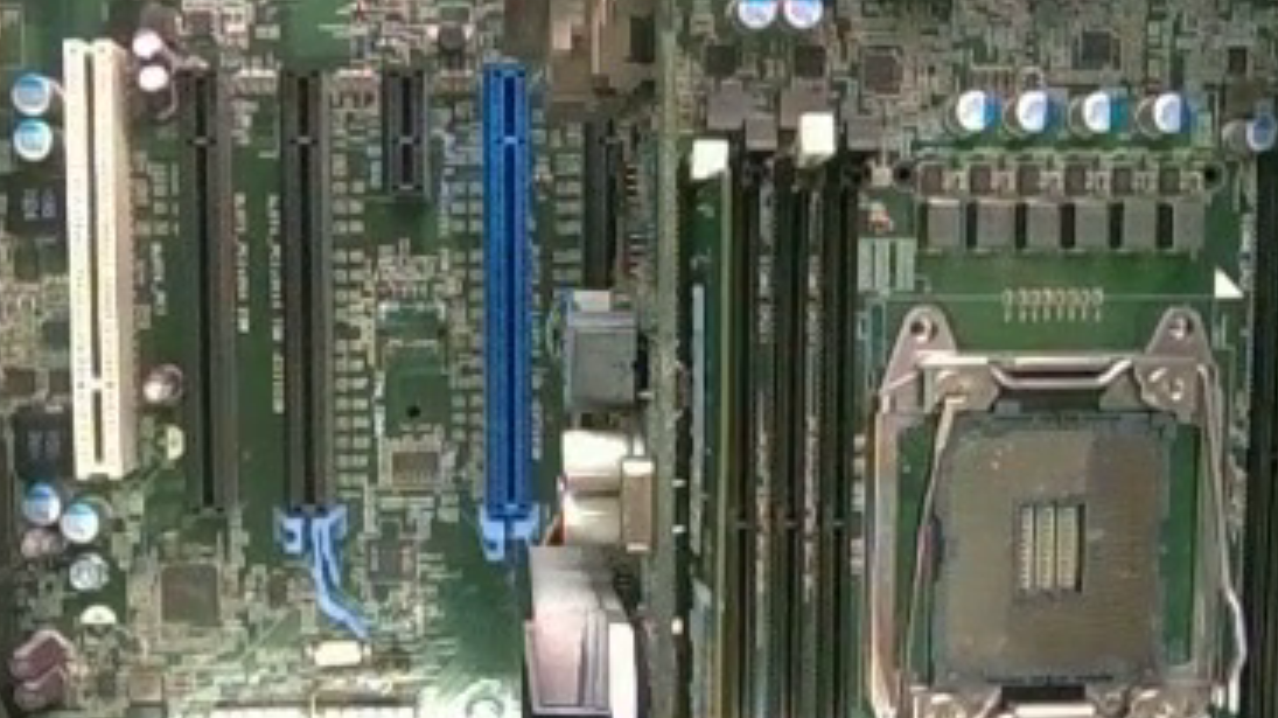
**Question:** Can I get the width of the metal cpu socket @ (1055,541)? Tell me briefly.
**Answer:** That'd be about 55 millimeters.

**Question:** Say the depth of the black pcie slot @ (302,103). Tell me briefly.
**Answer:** 280 millimeters from the camera.

